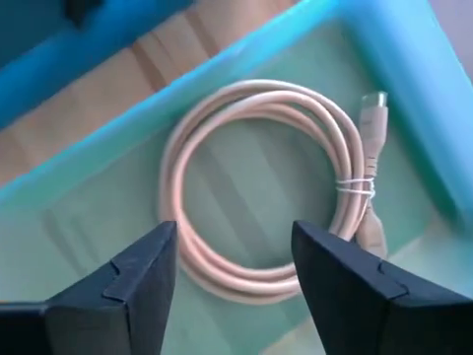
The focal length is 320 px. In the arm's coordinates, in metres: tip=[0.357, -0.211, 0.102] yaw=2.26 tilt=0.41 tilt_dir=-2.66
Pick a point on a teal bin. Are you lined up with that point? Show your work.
Teal bin: at (351, 48)
Spot straight below the gripper: (210, 210)
Offset right in the picture ≈ 0.095 m
Offset up in the picture ≈ 0.112 m
Picture right, in the arm's axes = (cos(yaw), sin(yaw)) = (cos(2.26), sin(2.26)) = (-0.636, 0.772)
Picture up, in the arm's axes = (-sin(yaw), cos(yaw)) = (-0.772, -0.636)
Move = offset right * picture right + offset up * picture up = 0.095 * (-0.636, 0.772) + 0.112 * (-0.772, -0.636) = (-0.147, 0.002) m
New position = tip + move = (0.357, -0.211) + (-0.147, 0.002) = (0.210, -0.209) m
Distance to move = sqrt((-0.147)^2 + 0.002^2) = 0.147 m
Lined up (within 0.02 m)? 0.147 >= 0.02, so no
